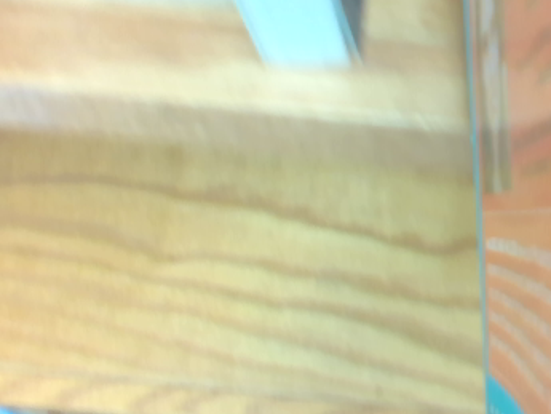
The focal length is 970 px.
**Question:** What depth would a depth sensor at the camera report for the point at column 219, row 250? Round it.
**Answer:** Roughly 22 inches from the viewpoint.

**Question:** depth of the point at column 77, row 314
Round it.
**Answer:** Roughly 22 inches.

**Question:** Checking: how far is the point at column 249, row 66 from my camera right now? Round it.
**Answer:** I'd estimate 8 inches.

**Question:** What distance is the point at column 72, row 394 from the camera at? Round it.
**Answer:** 21 inches, roughly.

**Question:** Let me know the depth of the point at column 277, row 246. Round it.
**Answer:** About 22 inches.

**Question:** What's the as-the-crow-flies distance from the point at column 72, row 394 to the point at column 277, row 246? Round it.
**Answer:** Around 5 inches, point to point.

